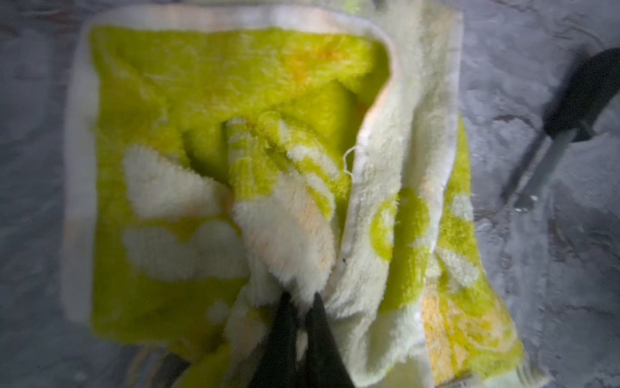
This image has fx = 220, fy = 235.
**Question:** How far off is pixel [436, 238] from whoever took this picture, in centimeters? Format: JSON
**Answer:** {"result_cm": 9.7}

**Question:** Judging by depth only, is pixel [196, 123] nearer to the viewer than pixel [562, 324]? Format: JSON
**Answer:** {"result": true}

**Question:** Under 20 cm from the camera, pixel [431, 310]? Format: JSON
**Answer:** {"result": true}

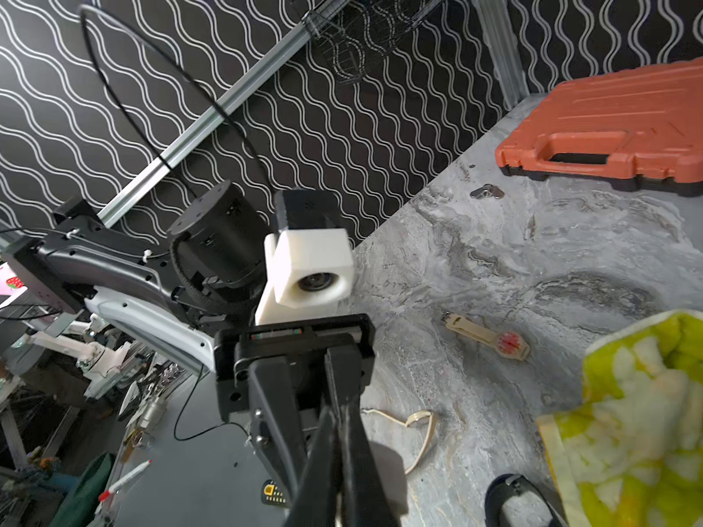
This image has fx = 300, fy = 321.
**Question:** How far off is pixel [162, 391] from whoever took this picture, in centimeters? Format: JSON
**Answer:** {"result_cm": 80.4}

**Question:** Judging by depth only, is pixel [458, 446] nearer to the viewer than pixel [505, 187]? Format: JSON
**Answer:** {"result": true}

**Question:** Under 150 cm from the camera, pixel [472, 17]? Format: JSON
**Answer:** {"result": true}

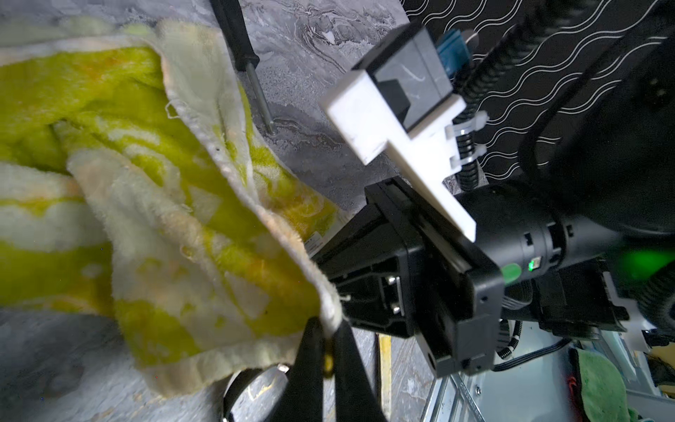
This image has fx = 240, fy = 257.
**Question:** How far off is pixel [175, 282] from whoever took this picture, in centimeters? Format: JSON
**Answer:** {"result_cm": 11.8}

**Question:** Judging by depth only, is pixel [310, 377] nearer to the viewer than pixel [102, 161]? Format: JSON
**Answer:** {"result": true}

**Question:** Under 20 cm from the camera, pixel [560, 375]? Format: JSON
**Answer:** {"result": false}

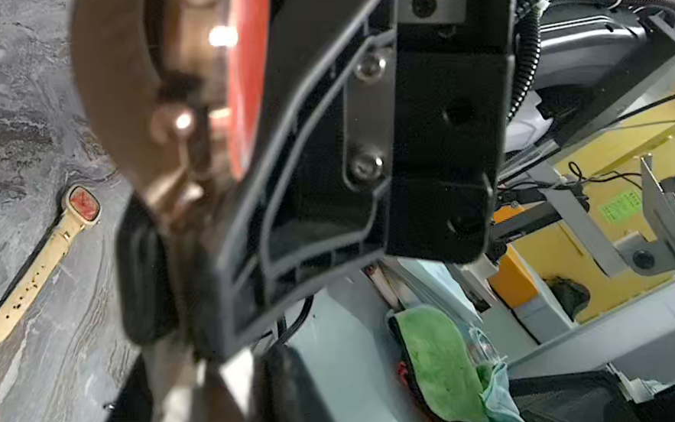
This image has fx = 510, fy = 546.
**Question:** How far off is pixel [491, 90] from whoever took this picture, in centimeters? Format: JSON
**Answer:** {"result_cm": 13.0}

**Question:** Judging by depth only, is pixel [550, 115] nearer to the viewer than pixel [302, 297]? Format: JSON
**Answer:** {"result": false}

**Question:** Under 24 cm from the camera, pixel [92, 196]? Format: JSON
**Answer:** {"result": false}

